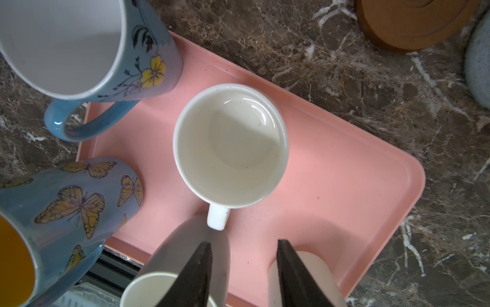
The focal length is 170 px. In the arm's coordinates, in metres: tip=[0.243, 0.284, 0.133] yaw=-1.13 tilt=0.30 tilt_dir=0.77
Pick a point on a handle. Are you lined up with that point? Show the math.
Handle: at (218, 213)
Spot straight below the gripper: (252, 177)
Gap right in the image ≈ -0.024 m
Gap up in the image ≈ -0.004 m
Image right, in the arm's axes = (cos(yaw), sin(yaw)) = (cos(-1.13), sin(-1.13)) = (0.427, -0.904)
Image up, in the arm's axes = (-sin(yaw), cos(yaw)) = (0.904, 0.427)
Move = gap right × image right + gap up × image up = -0.024 × (0.427, -0.904) + (-0.004) × (0.904, 0.427) = (-0.014, 0.020) m
Target = tip + move = (0.243, 0.284) + (-0.014, 0.020) = (0.229, 0.304) m
Distance to move = √((-0.014)² + 0.020²) = 0.024 m
Lined up (within 0.02 m)? 0.024 ≥ 0.02, so no
